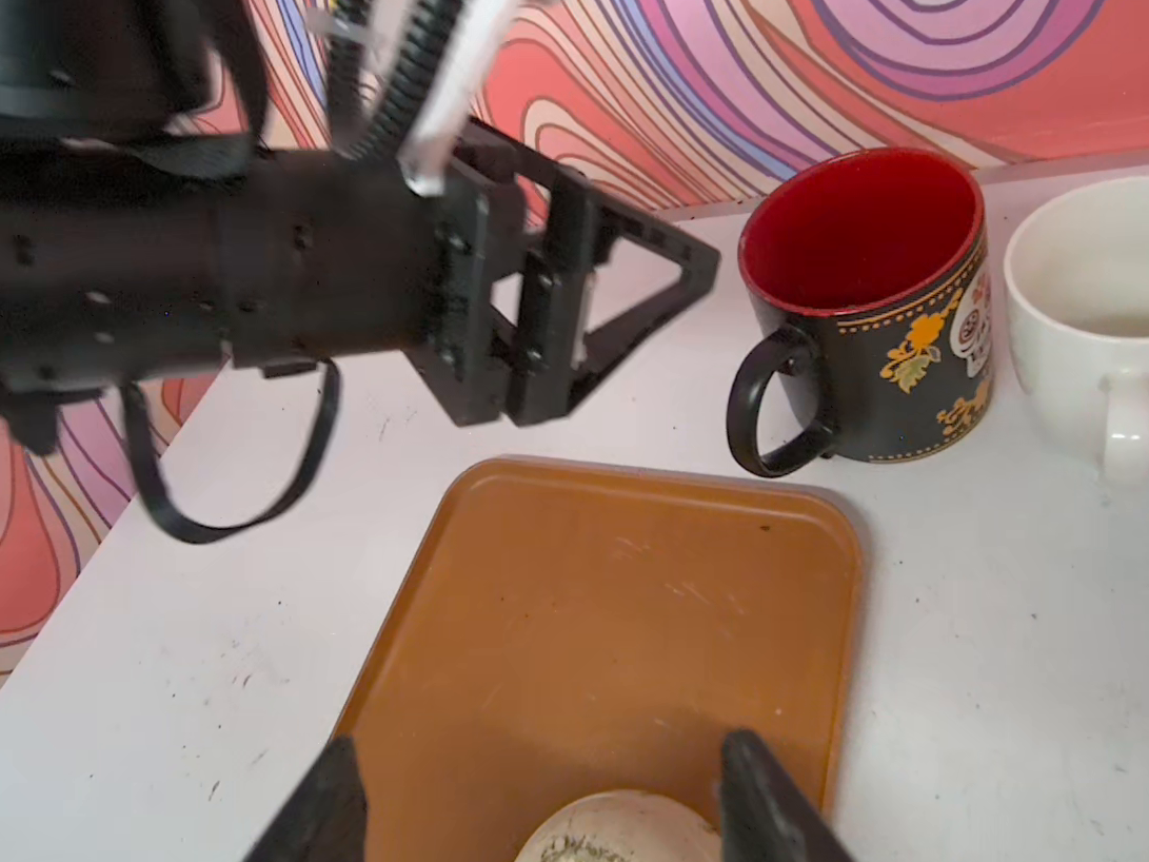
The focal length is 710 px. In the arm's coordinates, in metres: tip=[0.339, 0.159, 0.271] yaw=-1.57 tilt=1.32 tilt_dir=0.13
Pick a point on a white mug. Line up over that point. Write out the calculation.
White mug: at (1148, 267)
Spot straight below the gripper: below the picture
Gap right in the picture ≈ 0.206 m
Gap up in the picture ≈ 0.209 m
Picture right, in the arm's axes = (cos(yaw), sin(yaw)) = (cos(-1.57), sin(-1.57)) = (0.001, -1.000)
Picture up, in the arm's axes = (-sin(yaw), cos(yaw)) = (1.000, 0.001)
Move = gap right × picture right + gap up × picture up = 0.206 × (0.001, -1.000) + 0.209 × (1.000, 0.001) = (0.209, -0.206) m
New position = tip + move = (0.339, 0.159) + (0.209, -0.206) = (0.548, -0.047) m
Distance to move = √(0.209² + (-0.206)²) = 0.293 m
Already lined up (within 0.02 m)? 0.293 ≥ 0.02, so no
